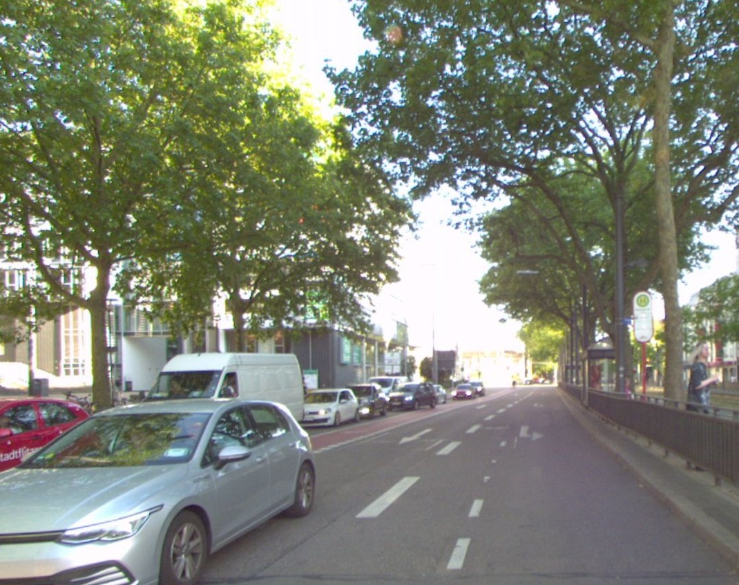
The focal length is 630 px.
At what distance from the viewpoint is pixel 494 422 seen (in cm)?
2291

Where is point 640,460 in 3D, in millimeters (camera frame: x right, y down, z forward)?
(4752, 2912, 10112)

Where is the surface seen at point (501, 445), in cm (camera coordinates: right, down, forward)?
(329, 382, 1518)

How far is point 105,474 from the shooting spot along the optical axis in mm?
6467

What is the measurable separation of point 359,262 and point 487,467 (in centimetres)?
2190

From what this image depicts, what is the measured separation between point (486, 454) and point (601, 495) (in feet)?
18.4

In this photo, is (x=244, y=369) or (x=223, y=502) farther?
(x=244, y=369)

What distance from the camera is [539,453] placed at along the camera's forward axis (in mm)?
13107

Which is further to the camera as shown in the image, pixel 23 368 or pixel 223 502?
pixel 23 368

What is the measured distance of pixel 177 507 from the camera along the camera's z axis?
507 cm

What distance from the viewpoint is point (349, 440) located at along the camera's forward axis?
1876 cm

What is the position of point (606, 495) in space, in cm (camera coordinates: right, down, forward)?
(326, 279, 799)

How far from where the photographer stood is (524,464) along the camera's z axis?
1164 centimetres

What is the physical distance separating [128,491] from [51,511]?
0.49m

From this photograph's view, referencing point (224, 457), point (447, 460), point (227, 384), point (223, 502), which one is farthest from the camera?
point (227, 384)

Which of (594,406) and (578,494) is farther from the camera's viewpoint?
(594,406)

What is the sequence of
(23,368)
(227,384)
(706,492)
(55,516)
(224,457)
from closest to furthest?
(55,516), (224,457), (706,492), (227,384), (23,368)

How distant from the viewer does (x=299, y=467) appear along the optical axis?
24.4 ft

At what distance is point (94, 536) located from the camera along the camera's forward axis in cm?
447

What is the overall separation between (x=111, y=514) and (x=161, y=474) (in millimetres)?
757

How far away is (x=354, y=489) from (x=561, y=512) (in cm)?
377

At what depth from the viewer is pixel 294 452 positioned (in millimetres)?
7368

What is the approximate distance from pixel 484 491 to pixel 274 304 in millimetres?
25711
